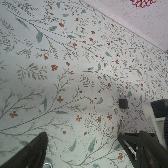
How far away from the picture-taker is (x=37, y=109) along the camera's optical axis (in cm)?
21.0

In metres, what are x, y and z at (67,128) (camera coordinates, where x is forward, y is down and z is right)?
(0.218, 0.093, -0.035)

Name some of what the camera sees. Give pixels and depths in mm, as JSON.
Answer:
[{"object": "padlock", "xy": [123, 102], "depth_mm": 290}]

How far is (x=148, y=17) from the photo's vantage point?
0.462 metres

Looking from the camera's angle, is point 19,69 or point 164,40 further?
point 164,40

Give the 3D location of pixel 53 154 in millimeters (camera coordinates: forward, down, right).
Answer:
(194, 130, -57)

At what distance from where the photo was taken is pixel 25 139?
0.616 feet

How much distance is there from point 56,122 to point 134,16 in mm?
586

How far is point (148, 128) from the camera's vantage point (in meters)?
0.306

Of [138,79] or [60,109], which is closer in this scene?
[60,109]

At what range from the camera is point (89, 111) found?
249 millimetres

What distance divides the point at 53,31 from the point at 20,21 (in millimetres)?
78

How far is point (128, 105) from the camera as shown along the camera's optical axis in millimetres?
306

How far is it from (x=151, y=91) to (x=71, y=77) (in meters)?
0.350

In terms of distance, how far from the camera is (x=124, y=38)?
436mm

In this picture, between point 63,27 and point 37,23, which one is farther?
point 63,27

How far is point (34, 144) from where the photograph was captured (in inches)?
3.16

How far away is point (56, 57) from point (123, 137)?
0.264 metres
